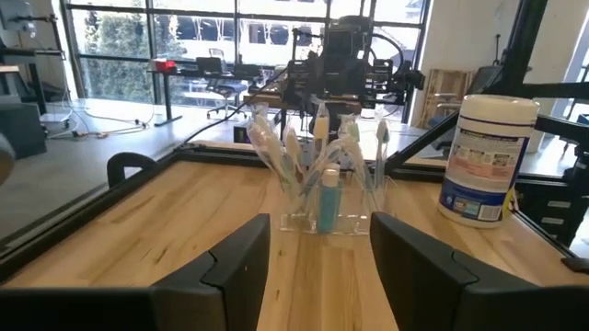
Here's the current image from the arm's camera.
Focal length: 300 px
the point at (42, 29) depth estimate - 3.5 m
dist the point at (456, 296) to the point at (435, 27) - 4.9 m
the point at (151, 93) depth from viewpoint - 4.5 m
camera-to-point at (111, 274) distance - 0.4 m
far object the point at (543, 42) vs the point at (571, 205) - the point at (543, 42)
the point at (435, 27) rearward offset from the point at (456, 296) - 4.1 m
